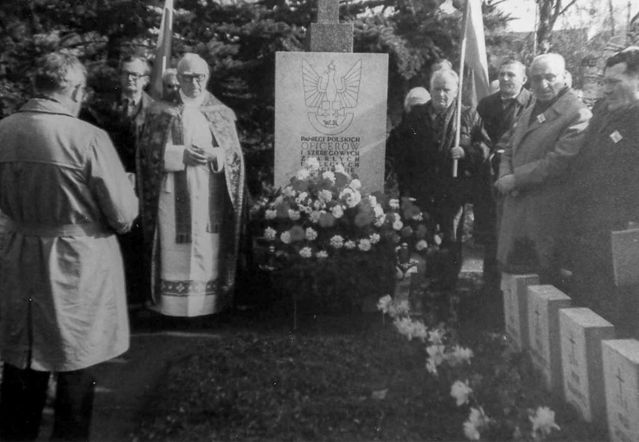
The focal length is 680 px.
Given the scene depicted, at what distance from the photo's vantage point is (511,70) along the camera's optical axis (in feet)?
17.0

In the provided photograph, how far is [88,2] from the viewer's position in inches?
215

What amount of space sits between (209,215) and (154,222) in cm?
41

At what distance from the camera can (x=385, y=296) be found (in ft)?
16.2

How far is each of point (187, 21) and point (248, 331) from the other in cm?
284

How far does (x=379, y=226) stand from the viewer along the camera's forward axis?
512 cm

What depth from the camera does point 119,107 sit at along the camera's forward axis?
204 inches

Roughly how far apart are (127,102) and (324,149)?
1.58 m

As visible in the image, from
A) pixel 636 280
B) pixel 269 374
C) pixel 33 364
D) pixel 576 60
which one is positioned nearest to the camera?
pixel 33 364

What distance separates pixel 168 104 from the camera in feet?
16.5

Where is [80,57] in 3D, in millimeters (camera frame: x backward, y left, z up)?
(-5582, 1952, 1335)

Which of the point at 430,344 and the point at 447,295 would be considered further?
the point at 447,295

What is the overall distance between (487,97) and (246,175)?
2254 millimetres

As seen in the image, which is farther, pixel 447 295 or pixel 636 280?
pixel 447 295

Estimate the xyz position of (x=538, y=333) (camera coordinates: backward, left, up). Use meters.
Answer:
(-3.58, -1.15, -0.59)

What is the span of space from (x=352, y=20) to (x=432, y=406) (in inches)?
169

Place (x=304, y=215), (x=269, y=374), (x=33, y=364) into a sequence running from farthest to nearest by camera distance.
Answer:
(x=304, y=215) → (x=269, y=374) → (x=33, y=364)

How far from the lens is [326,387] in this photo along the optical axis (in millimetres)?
3740

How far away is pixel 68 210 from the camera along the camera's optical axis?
9.25 ft

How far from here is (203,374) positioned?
12.9 feet

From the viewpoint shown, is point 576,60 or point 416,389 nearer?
point 416,389

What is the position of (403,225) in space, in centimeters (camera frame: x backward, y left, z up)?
(-542, -67, -3)

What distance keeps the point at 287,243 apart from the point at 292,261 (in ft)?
0.46
